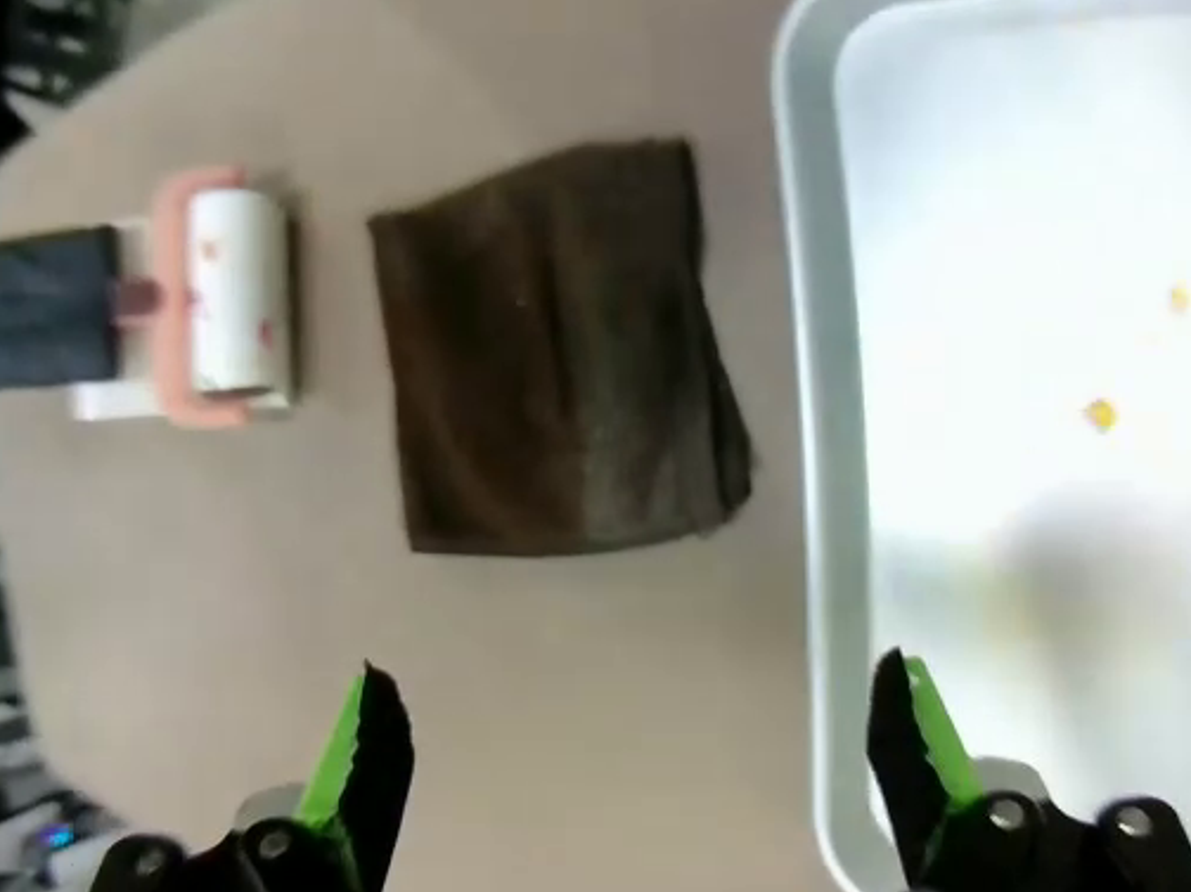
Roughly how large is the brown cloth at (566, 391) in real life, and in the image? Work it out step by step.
Real size ≈ 16.3 cm
Endpoints: (539, 163), (585, 550)
Size in the image = √((585 − 539)² + (550 − 163)²) = 390 px
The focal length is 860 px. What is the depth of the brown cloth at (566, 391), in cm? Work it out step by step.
Distance from the camera = focal length × real size ÷ size in the image = 860 × 16.3 ÷ 390 = 35.9 cm
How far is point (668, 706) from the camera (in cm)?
34.4
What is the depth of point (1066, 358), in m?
0.263
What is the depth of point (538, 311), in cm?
35.6
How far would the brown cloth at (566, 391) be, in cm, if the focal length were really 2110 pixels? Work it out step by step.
Distance from the camera = focal length × real size ÷ size in the image = 2110 × 16.3 ÷ 390 = 88.2 cm
